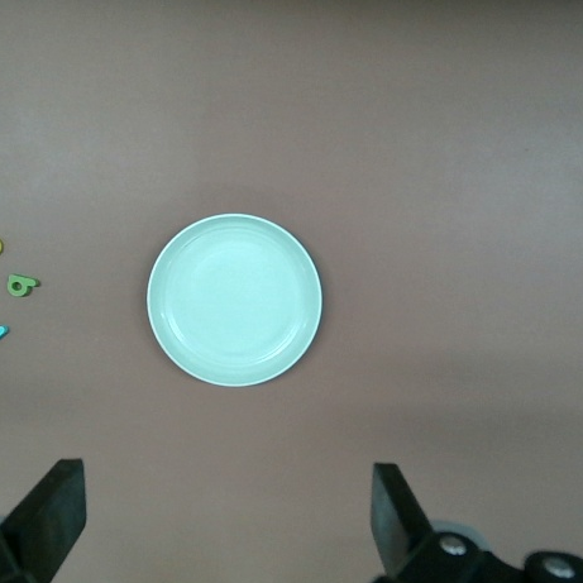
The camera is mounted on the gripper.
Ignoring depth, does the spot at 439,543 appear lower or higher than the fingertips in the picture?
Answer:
lower
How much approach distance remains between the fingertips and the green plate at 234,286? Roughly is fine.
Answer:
42 centimetres
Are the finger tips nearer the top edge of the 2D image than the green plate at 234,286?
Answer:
no
